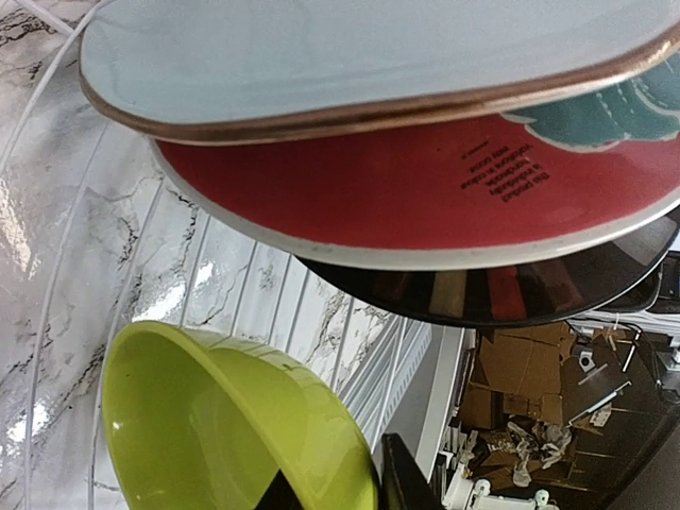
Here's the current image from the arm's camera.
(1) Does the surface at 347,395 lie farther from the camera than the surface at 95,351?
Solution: Yep
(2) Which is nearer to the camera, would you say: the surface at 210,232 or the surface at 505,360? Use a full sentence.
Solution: Of the surface at 210,232 and the surface at 505,360, the camera is closer to the surface at 210,232.
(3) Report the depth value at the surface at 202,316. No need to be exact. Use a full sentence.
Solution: From the lens, the surface at 202,316 is about 17 cm away.
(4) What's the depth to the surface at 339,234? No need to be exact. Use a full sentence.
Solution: The distance from the camera to the surface at 339,234 is 7 cm.
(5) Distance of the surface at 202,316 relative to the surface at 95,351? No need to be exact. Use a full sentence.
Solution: The vector from the surface at 95,351 to the surface at 202,316 has a length of 6 cm.
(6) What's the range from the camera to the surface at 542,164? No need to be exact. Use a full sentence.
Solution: The surface at 542,164 has a depth from the camera of 7 cm.
